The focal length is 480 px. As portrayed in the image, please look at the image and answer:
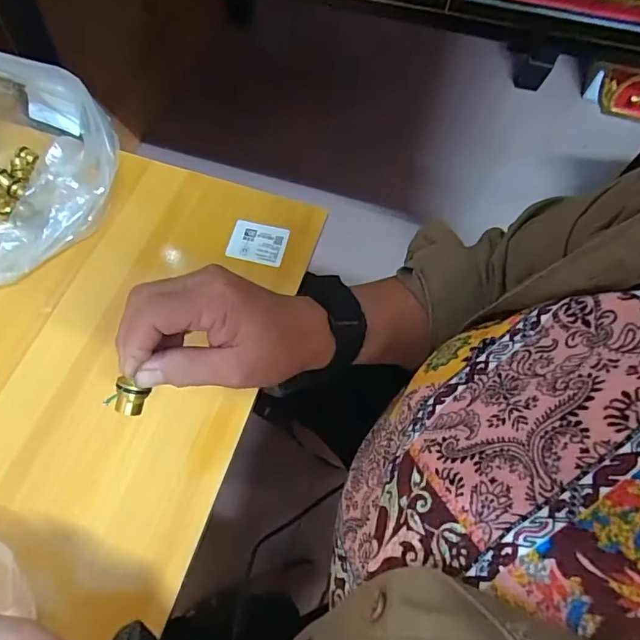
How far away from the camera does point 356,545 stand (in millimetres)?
307

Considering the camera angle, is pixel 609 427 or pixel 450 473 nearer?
pixel 609 427

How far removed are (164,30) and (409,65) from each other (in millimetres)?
719

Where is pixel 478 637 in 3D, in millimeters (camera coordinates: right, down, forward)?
(54, 112, 179)

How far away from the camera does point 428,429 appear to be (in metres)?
0.243

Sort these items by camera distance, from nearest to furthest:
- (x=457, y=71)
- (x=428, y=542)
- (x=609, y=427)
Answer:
(x=609, y=427), (x=428, y=542), (x=457, y=71)

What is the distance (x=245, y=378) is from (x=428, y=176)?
149.3 centimetres

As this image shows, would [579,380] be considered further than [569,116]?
No

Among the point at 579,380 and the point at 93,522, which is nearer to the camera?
the point at 579,380

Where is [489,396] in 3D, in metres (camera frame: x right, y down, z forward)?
(0.075, 0.034, 0.228)

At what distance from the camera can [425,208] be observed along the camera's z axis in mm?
1734

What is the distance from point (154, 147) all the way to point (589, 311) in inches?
47.78

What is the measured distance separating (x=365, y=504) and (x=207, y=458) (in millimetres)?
151

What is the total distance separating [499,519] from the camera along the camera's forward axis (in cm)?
19.8

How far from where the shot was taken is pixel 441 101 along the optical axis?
136.1 centimetres

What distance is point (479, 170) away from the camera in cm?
163.4

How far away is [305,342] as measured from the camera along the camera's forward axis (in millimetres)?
300

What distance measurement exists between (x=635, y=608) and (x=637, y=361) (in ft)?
0.280

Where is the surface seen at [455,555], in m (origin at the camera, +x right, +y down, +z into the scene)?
(0.053, 0.095, 0.203)

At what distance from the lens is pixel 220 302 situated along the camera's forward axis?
25.8 centimetres

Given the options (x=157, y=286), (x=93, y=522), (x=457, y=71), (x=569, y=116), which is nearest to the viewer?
(x=157, y=286)

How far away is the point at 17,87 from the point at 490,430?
21.57 inches

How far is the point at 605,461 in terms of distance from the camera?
0.617 ft
